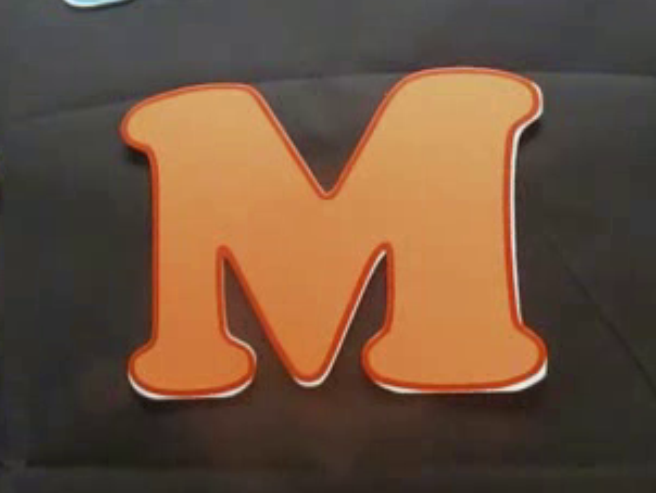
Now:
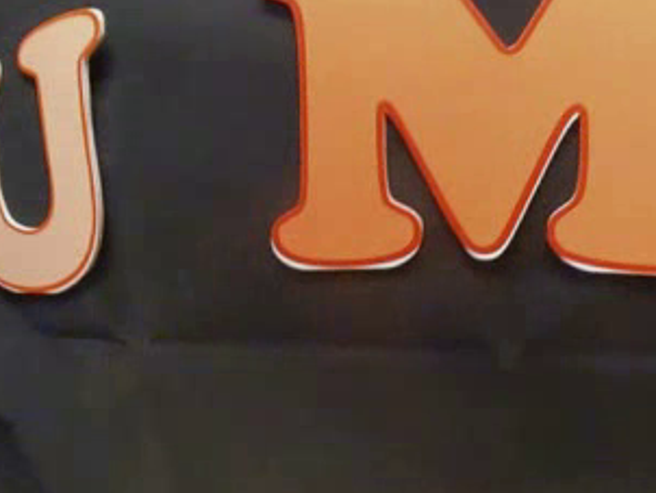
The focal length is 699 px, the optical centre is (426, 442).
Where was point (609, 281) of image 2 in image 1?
[419, 399]
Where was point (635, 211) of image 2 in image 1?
[437, 337]
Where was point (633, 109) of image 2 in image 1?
[432, 244]
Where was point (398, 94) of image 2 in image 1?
[234, 238]
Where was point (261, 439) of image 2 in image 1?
out of view
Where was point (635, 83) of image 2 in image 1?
[434, 219]
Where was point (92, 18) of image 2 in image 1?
out of view
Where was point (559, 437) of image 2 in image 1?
out of view
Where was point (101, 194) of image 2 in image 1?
out of view
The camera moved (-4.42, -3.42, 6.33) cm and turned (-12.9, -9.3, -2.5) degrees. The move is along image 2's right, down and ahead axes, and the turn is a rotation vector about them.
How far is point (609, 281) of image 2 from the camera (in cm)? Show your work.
Same point in image 1: (419, 399)
Lens distortion: too large to triangulate
Depth: about 50.1 cm
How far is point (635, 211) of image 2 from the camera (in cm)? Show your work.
Same point in image 1: (437, 337)
Lens distortion: too large to triangulate
Depth: about 46.1 cm
